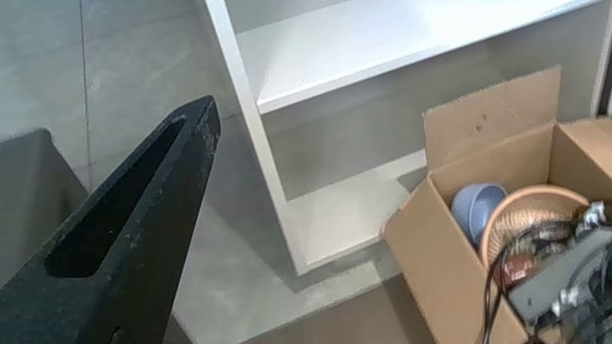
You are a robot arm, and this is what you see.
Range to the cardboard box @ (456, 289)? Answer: 29.0 inches
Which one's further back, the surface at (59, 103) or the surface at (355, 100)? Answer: The surface at (59, 103)
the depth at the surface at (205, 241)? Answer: 44.2 inches
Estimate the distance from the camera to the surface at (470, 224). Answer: 32.2 inches
